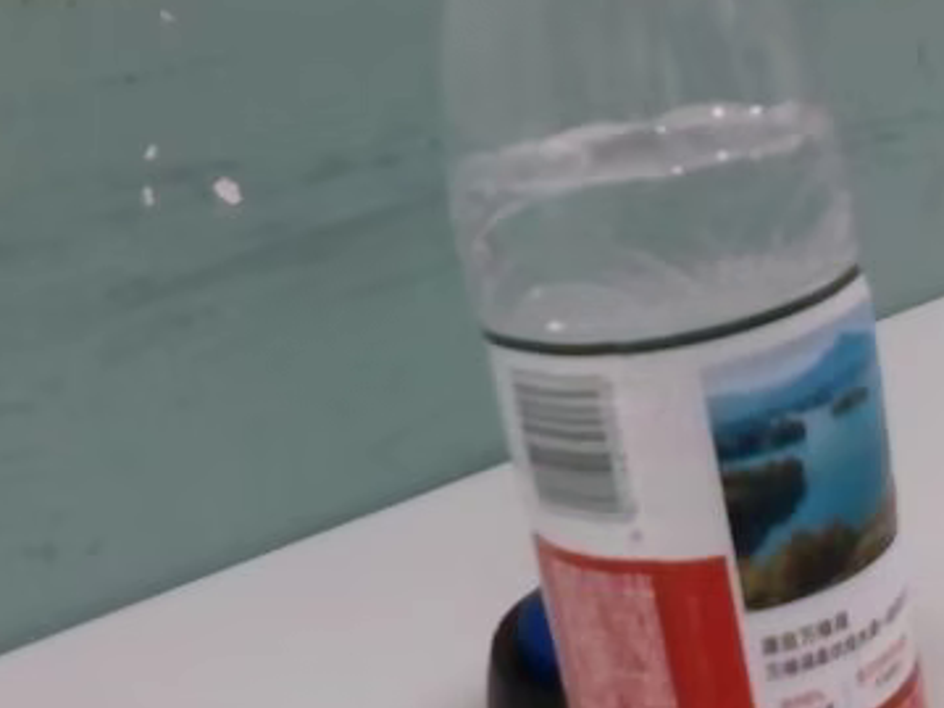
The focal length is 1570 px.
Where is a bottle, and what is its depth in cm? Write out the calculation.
Location: (650, 196)
Opposite edges: (494, 354), (857, 270)
Apparent span = √((857 − 494)² + (354 − 270)²) = 373 px
Physical span ≈ 5.9 cm
Depth = focal length × physical span / apparent span = 1570 × 5.9 / 373 = 24.8 cm
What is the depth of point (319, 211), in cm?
54.0
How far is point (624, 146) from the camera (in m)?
0.238
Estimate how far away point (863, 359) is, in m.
0.252
